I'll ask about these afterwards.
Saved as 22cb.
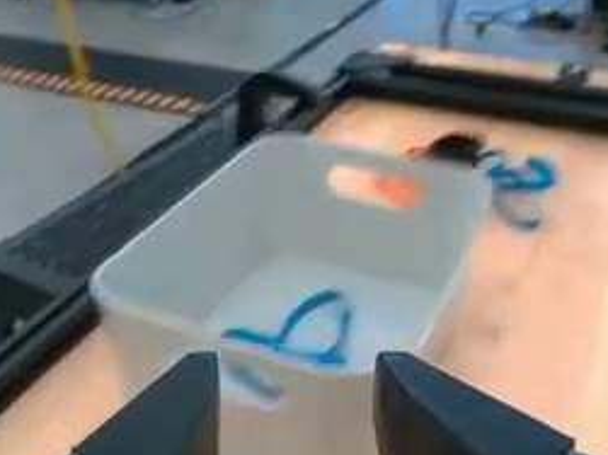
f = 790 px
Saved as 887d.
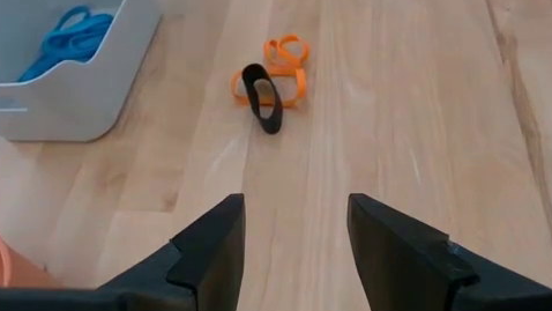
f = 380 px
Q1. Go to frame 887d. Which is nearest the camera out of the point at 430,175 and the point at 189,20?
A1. point at 430,175

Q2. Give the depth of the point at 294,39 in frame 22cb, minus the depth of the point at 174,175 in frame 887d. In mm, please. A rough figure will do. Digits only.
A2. 3485

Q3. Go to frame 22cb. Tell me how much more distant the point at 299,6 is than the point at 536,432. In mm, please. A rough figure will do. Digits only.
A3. 4192

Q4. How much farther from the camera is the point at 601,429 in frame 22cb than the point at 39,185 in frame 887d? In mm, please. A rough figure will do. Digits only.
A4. 85

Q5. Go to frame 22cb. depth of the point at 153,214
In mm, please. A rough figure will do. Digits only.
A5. 1123

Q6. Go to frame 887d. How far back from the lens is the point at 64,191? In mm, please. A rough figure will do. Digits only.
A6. 291

